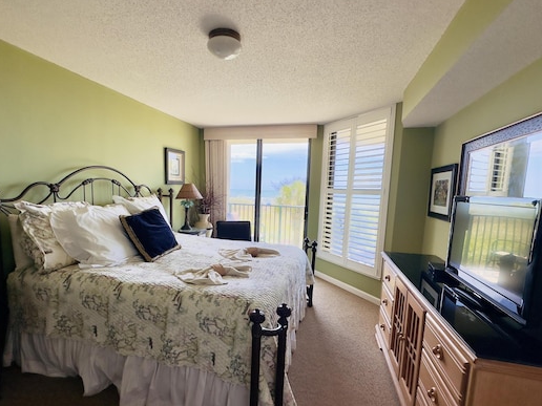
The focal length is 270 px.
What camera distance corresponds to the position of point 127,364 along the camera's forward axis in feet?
5.12

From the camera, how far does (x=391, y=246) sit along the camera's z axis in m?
3.36

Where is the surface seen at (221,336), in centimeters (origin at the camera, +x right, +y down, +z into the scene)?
(-28, 74, 144)

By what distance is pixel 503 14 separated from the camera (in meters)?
1.25

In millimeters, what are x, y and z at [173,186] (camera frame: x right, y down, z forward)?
(-1521, -243, 4180)

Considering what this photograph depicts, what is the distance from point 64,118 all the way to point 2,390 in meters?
2.20

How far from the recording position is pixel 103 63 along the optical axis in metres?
2.34

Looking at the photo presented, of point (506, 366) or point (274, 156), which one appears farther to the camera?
point (274, 156)

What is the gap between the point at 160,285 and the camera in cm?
163

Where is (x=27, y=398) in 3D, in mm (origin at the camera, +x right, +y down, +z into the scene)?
(-1584, 1273, 1596)

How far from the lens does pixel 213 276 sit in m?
1.76

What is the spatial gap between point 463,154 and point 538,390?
1.88 metres

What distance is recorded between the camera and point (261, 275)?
193cm

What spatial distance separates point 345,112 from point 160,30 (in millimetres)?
2558

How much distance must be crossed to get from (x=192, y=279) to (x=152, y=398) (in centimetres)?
76

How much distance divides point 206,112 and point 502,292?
364 cm

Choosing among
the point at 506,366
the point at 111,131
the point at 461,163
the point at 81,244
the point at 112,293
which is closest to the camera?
the point at 506,366

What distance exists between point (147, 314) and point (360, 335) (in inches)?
82.7

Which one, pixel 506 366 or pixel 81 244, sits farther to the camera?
pixel 81 244

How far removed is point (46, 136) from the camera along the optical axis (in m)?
2.32

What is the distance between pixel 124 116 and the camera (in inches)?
125

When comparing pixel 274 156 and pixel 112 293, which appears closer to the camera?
pixel 112 293

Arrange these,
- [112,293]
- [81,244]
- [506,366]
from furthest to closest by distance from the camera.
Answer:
[81,244]
[112,293]
[506,366]
